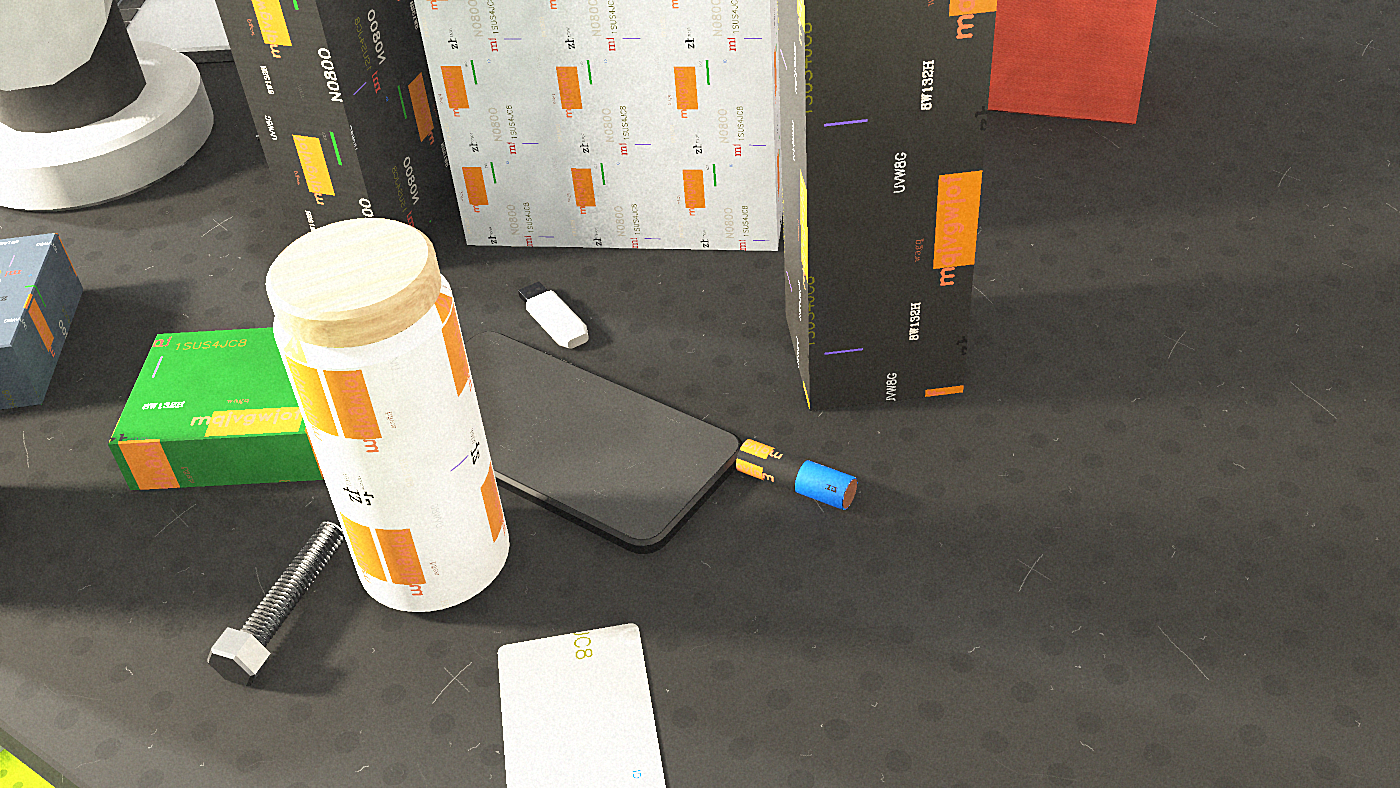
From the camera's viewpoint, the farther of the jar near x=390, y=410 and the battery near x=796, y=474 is the battery.
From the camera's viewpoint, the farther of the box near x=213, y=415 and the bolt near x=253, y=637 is the box.
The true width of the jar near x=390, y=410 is 5.9 centimetres.
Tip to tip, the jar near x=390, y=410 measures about 15.4 centimetres.
